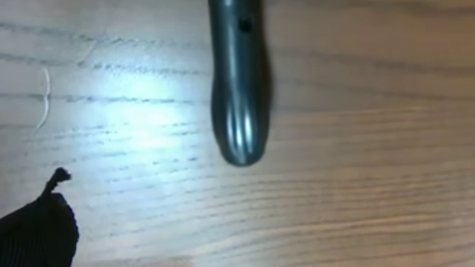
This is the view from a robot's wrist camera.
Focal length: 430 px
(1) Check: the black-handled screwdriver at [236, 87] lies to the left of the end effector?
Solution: Yes
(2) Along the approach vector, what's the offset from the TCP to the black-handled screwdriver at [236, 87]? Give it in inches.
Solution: About 2.9 in
